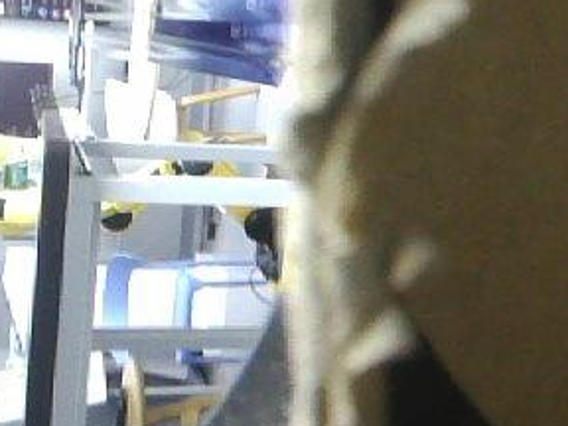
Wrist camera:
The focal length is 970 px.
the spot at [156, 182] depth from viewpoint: 2085 mm.
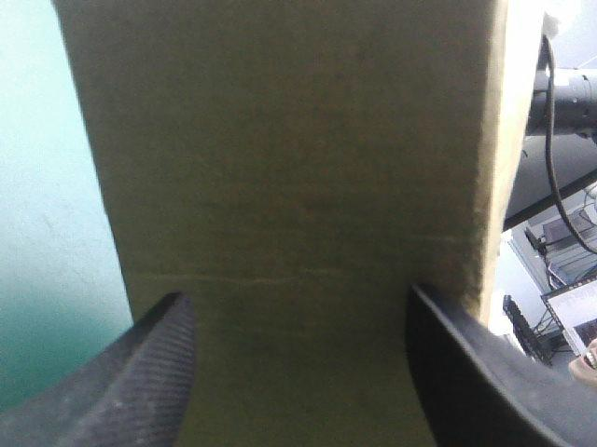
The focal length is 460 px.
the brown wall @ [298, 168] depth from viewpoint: 115 mm.
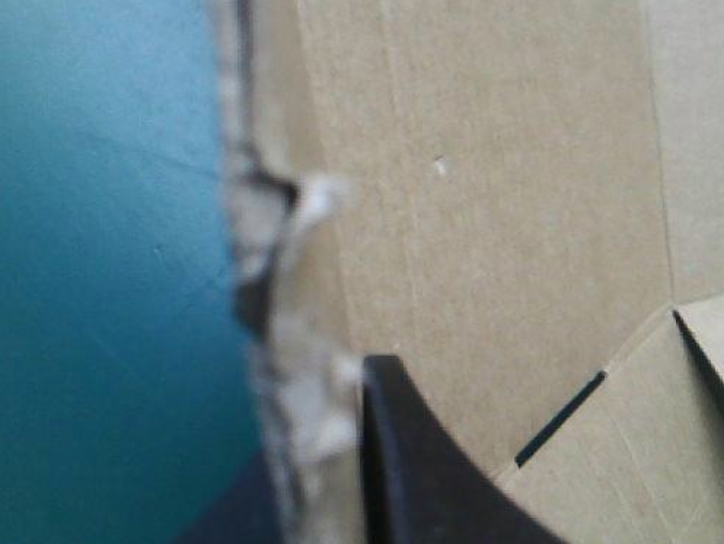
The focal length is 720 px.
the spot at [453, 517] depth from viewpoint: 74 mm.
